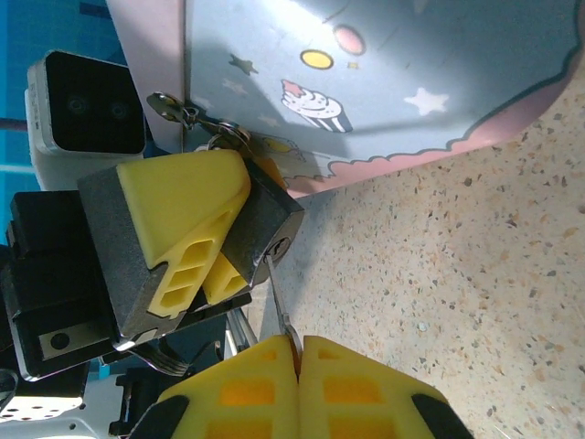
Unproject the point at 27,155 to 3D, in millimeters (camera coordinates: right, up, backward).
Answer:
(-475, 122, -632)

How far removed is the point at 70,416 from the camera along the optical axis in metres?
0.345

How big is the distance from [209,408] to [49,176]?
0.143 m

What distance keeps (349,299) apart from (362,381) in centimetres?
14.6

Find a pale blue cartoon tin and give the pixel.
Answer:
(385,83)

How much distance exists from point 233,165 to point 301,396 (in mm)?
66

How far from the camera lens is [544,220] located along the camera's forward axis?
10.1cm

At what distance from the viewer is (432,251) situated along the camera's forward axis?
0.480ft

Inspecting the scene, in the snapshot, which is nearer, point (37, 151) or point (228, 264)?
point (228, 264)

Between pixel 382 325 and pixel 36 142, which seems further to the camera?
pixel 382 325

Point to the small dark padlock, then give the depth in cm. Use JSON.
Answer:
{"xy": [262, 222], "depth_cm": 10.6}

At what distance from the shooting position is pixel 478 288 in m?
0.122

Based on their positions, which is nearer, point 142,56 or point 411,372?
point 142,56

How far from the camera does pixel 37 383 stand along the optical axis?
20.6 cm

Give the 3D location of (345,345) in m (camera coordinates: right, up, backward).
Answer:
(0.032, -0.074, -0.216)

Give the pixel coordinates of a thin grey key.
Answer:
(280,302)

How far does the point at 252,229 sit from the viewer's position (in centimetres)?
10.8

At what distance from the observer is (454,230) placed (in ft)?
0.443

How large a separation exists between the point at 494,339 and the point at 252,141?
101 millimetres

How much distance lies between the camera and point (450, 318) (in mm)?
135
